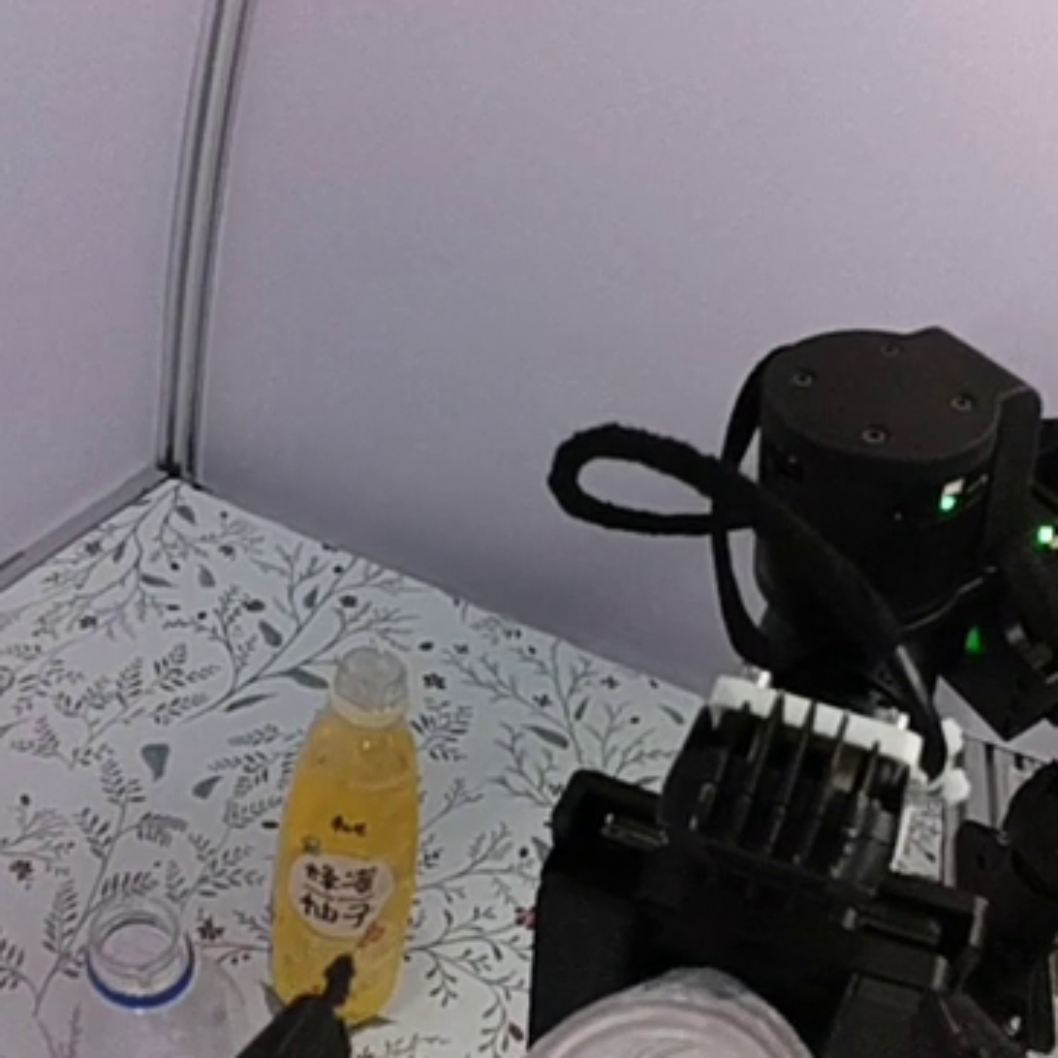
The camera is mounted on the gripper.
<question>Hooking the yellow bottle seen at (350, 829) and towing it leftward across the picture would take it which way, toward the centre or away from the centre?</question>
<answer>Away from the centre.</answer>
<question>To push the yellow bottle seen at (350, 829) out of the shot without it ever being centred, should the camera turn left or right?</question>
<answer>Right.</answer>
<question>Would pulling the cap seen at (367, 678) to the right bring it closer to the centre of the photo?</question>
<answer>Yes.</answer>
